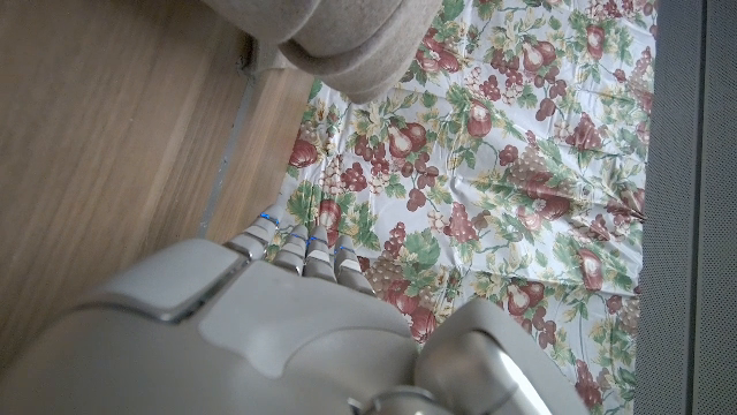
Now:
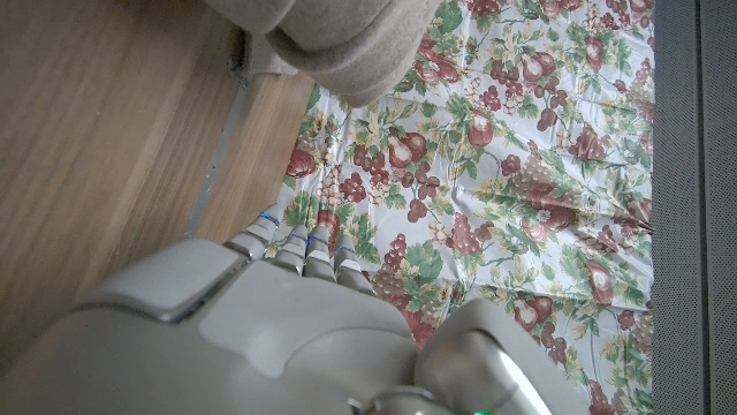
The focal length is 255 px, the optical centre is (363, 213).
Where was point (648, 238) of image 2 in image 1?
[640, 226]
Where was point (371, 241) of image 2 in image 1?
[371, 229]
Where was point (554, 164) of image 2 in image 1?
[551, 154]
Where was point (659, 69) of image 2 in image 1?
[660, 60]
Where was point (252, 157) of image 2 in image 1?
[259, 150]
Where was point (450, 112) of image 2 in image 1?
[450, 102]
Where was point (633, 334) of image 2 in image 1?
[620, 318]
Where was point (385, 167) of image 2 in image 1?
[385, 157]
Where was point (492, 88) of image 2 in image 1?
[492, 77]
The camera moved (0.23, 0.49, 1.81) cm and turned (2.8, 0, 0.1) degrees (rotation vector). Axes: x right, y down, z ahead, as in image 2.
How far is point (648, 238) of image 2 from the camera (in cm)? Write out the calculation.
Match in image 1: (640, 226)
Lens distortion: small
With the camera's turn undone = (640, 226) rotated by (-2.8, 0, -0.1) degrees = (641, 238)
Parallax in x = 641 - 648 = -7 px, too small to triangulate
Depth by eye ≈ 61.2 cm
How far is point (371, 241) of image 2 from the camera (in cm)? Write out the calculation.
Match in image 1: (371, 229)
Lens distortion: small
With the camera's turn undone = (371, 229) rotated by (-2.8, 0, -0.1) degrees = (371, 242)
Parallax in y = 242 - 241 = 1 px, too small to triangulate
Depth by eye ≈ 51.7 cm
